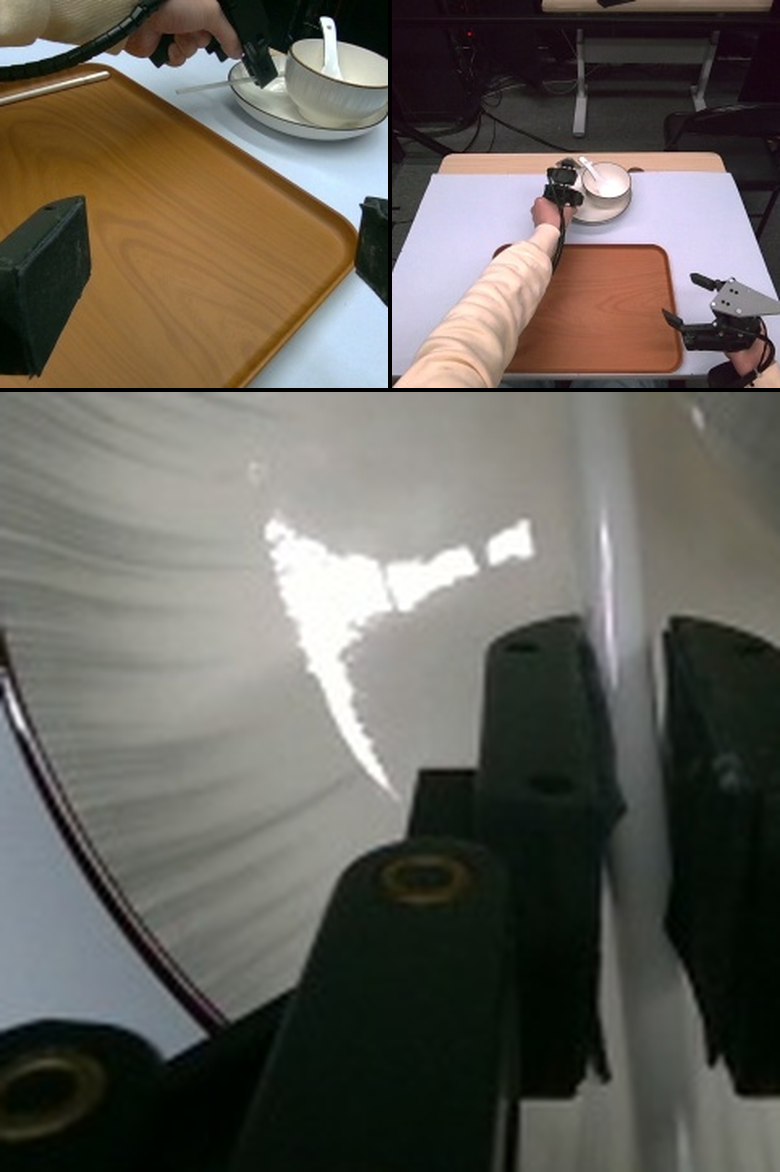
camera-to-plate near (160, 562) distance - 117 millimetres
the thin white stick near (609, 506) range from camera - 104 millimetres
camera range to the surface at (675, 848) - 92 millimetres
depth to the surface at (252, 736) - 114 millimetres
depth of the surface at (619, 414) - 106 millimetres
